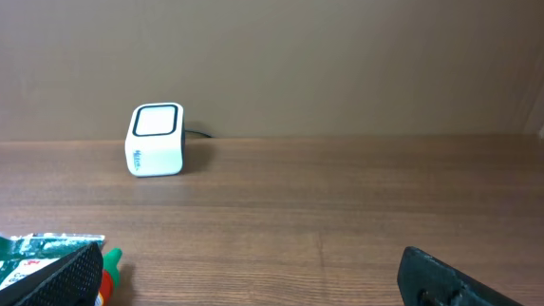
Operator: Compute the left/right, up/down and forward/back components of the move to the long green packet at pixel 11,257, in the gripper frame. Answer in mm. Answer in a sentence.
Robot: The hand-frame displacement from the fingertips to the long green packet at pixel 11,257 is 273 millimetres left, 185 millimetres down and 190 millimetres forward.
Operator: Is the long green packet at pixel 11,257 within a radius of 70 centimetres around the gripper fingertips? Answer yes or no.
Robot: yes
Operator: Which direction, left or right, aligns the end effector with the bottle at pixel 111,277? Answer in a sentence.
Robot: Measured against the claw, the bottle at pixel 111,277 lies left.
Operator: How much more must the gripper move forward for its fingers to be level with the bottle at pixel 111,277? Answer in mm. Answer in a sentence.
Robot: Projected onto the approach axis, the distance from the fingertips to the bottle at pixel 111,277 comes to 145 millimetres.
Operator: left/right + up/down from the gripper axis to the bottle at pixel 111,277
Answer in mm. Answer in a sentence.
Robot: The alignment correction needed for the bottle at pixel 111,277 in the gripper's frame is 136 millimetres left and 166 millimetres down.
